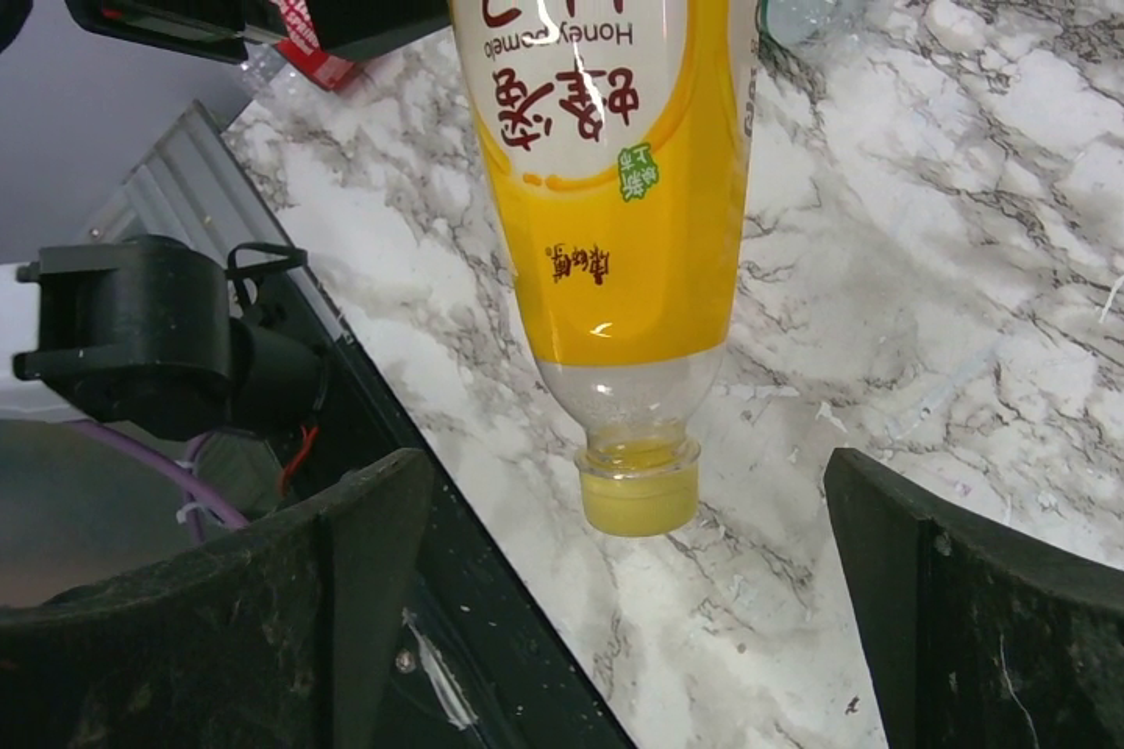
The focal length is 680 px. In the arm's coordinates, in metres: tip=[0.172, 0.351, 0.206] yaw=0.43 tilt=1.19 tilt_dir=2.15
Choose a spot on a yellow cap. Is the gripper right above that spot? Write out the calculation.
Yellow cap: pixel (637, 506)
Where the gripper would land: (633, 466)
Offset right in the picture ≈ -0.001 m
Offset up in the picture ≈ -0.009 m
Picture right, in the arm's axes = (cos(yaw), sin(yaw)) = (cos(0.43), sin(0.43)) = (0.909, 0.417)
Picture up, in the arm's axes = (-sin(yaw), cos(yaw)) = (-0.417, 0.909)
Move = offset right × picture right + offset up × picture up = -0.001 × (0.909, 0.417) + (-0.009) × (-0.417, 0.909) = (0.003, -0.009) m
Target = tip + move = (0.172, 0.351) + (0.003, -0.009) = (0.175, 0.342) m
Distance to move = √(0.003² + (-0.009)²) = 0.009 m
Lined up (within 0.02 m)? 0.009 < 0.02, so yes
